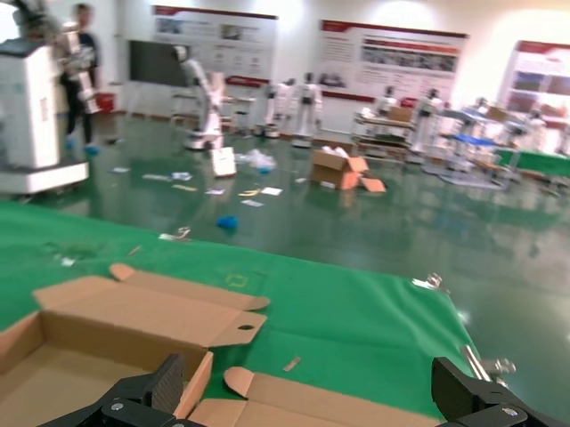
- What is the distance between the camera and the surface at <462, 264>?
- 2722 mm
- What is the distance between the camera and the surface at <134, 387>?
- 120 mm
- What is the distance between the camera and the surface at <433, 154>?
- 5994 mm
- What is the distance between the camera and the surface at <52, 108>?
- 2677 mm
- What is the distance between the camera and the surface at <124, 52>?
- 6350 mm
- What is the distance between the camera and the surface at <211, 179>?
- 4036 mm
